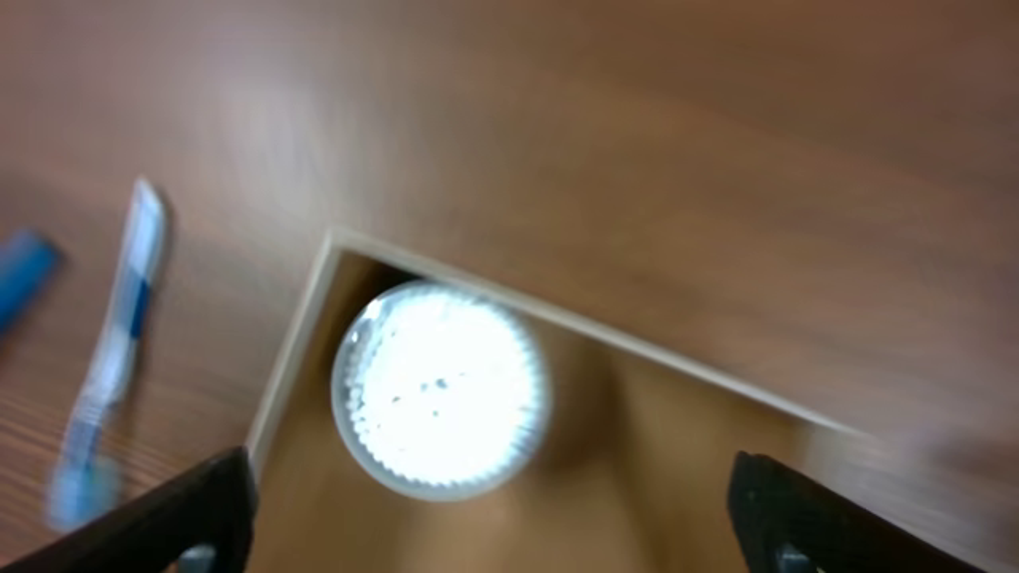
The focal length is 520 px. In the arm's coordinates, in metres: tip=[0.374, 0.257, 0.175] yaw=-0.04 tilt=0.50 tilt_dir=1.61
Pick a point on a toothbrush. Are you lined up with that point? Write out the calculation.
Toothbrush: at (83, 491)
Where the gripper would land: (517, 396)
Error right in the picture ≈ -0.230 m
Error up in the picture ≈ -0.063 m
Picture right, in the arm's axes = (cos(yaw), sin(yaw)) = (cos(-0.04), sin(-0.04)) = (0.999, -0.040)
Picture up, in the arm's axes = (-sin(yaw), cos(yaw)) = (0.040, 0.999)
Move = error right · picture right + error up · picture up = -0.230 · (0.999, -0.040) + (-0.063) · (0.040, 0.999) = (-0.232, -0.054) m
New position = tip + move = (0.374, 0.257) + (-0.232, -0.054) = (0.142, 0.203) m
Length of the move = √((-0.232)² + (-0.054)²) = 0.238 m
Lined up (within 0.02 m)? 0.238 ≥ 0.02, so no
